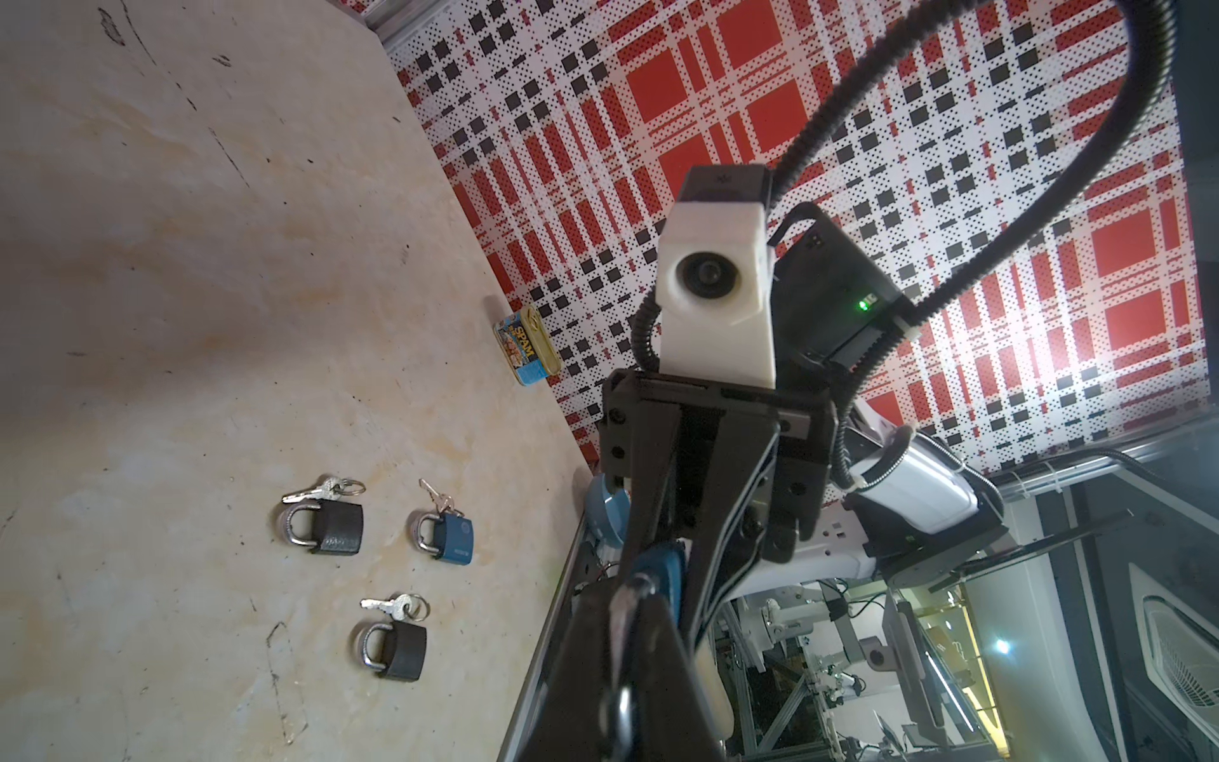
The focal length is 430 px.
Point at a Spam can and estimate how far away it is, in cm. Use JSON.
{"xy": [522, 337], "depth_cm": 60.1}
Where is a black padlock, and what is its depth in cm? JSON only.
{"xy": [336, 538], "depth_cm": 28.0}
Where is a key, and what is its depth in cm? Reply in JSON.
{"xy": [404, 607], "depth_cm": 31.8}
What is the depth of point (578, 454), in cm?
72.3
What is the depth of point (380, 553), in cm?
31.8
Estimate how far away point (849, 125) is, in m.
0.614
